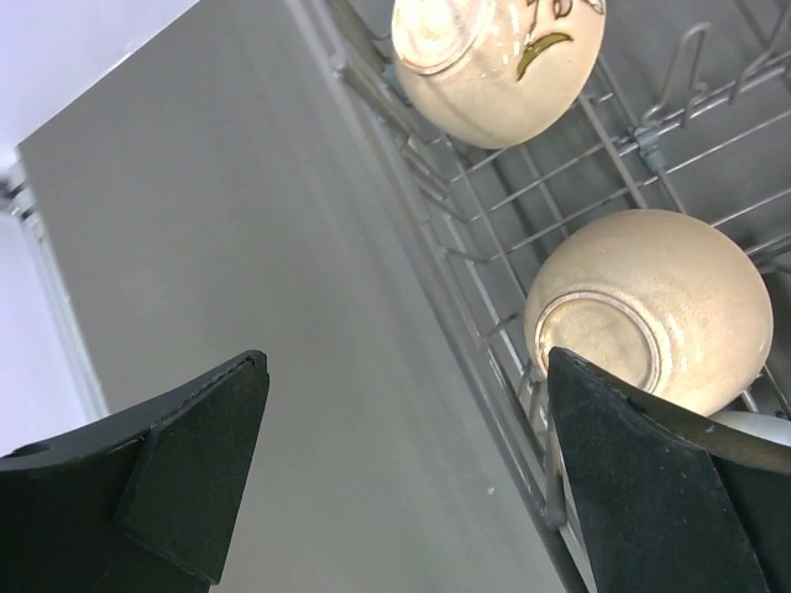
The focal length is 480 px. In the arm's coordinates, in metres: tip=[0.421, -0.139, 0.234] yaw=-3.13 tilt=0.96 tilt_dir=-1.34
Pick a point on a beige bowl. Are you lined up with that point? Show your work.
Beige bowl: at (492, 68)
Spot straight below the gripper: (497, 338)
Error right in the picture ≈ 0.017 m
Error up in the picture ≈ 0.138 m
Picture right, in the arm's axes = (cos(yaw), sin(yaw)) = (cos(-3.13), sin(-3.13)) = (-1.000, -0.012)
Picture up, in the arm's axes = (-sin(yaw), cos(yaw)) = (0.012, -1.000)
Move = error right × picture right + error up × picture up = 0.017 × (-1.000, -0.012) + 0.138 × (0.012, -1.000) = (-0.015, -0.138) m
Goal = tip + move = (0.421, -0.139) + (-0.015, -0.138) = (0.406, -0.277) m
Distance to move = √((-0.015)² + (-0.138)²) = 0.139 m
Lined up (within 0.02 m)? 0.139 ≥ 0.02, so no
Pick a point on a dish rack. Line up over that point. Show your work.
Dish rack: at (687, 138)
Spot straight below the gripper: (497, 338)
Error right in the picture ≈ 0.123 m
Error up in the picture ≈ 0.127 m
Picture right, in the arm's axes = (cos(yaw), sin(yaw)) = (cos(-3.13), sin(-3.13)) = (-1.000, -0.012)
Picture up, in the arm's axes = (-sin(yaw), cos(yaw)) = (0.012, -1.000)
Move = error right × picture right + error up × picture up = 0.123 × (-1.000, -0.012) + 0.127 × (0.012, -1.000) = (-0.121, -0.128) m
Goal = tip + move = (0.421, -0.139) + (-0.121, -0.128) = (0.300, -0.267) m
Distance to move = √((-0.121)² + (-0.128)²) = 0.176 m
Already lined up (within 0.02 m)? 0.176 ≥ 0.02, so no
